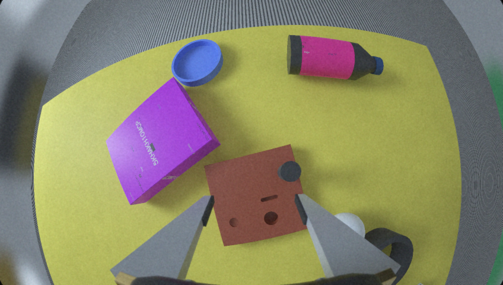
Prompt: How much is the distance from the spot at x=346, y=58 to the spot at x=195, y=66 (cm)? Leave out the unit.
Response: 23.7

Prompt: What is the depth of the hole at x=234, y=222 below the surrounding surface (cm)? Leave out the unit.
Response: 0.3

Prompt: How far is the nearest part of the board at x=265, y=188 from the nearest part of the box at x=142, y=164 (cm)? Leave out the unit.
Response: 1.5

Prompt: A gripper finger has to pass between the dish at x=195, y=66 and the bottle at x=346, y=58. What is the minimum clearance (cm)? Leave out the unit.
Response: 10.5

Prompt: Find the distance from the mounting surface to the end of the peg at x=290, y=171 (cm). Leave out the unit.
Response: 5.6

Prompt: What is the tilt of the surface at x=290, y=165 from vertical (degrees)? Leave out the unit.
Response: 90

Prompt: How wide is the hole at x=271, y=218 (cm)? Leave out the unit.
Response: 1.8

